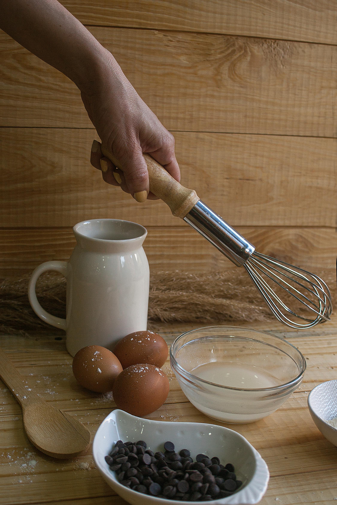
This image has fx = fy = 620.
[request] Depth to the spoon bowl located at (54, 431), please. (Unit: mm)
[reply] 537 millimeters
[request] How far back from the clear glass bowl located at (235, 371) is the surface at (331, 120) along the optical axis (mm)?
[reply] 190 millimeters
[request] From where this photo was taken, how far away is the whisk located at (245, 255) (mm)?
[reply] 590 millimeters
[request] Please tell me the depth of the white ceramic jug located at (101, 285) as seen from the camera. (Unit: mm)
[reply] 632 millimeters
